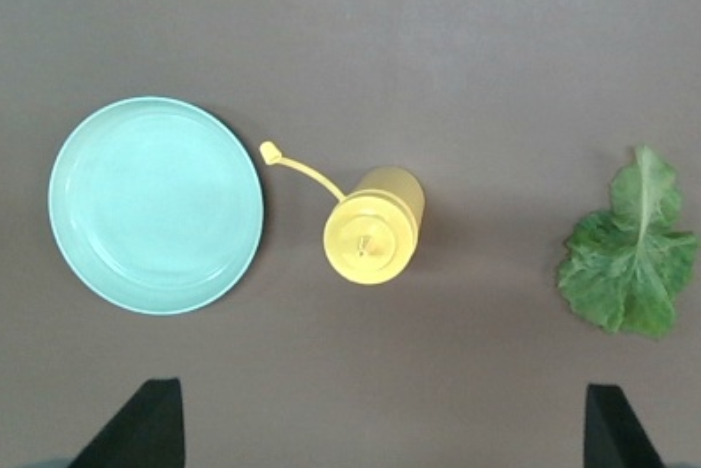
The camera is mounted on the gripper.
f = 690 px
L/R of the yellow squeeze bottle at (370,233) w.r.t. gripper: left
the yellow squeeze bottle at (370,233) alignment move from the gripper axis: left by 30 mm, down by 27 mm
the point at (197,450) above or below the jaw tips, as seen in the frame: below
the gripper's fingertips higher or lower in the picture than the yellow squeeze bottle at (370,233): lower
